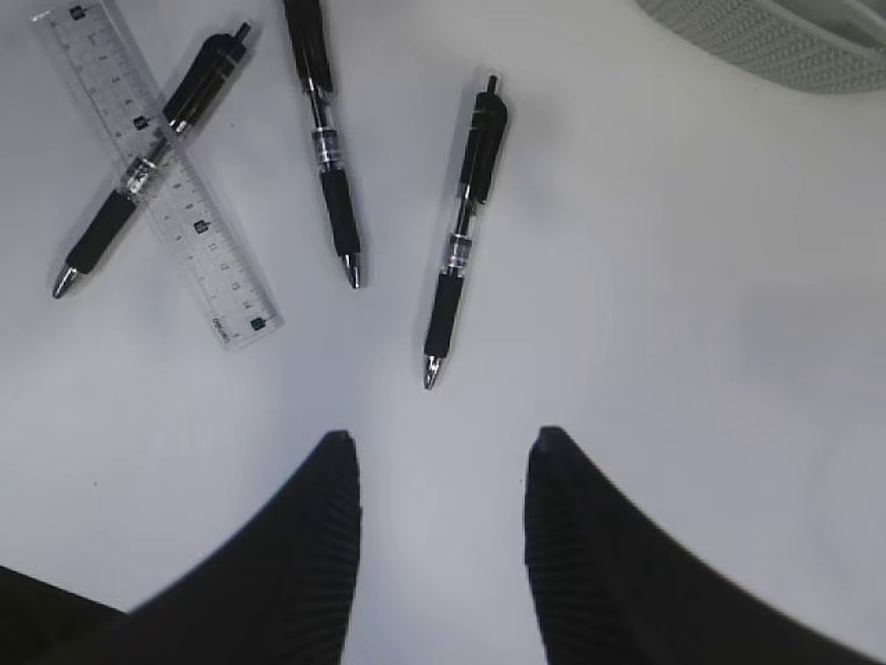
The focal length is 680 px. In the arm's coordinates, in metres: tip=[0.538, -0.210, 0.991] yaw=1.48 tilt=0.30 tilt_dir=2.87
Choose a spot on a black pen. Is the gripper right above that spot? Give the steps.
Black pen: at (490, 111)
Going straight down, the gripper lands at: (407, 306)
Offset right in the image ≈ 0.039 m
Offset up in the image ≈ 0.089 m
Image right, in the arm's axes = (cos(yaw), sin(yaw)) = (cos(1.48), sin(1.48)) = (0.091, 0.996)
Image up, in the arm's axes = (-sin(yaw), cos(yaw)) = (-0.996, 0.091)
Move = offset right · image right + offset up · image up = 0.039 · (0.091, 0.996) + 0.089 · (-0.996, 0.091) = (-0.085, 0.047) m
New position = tip + move = (0.538, -0.210) + (-0.085, 0.047) = (0.453, -0.163) m
Length of the move = √((-0.085)² + 0.047²) = 0.097 m
Lined up (within 0.02 m)? 0.097 ≥ 0.02, so no
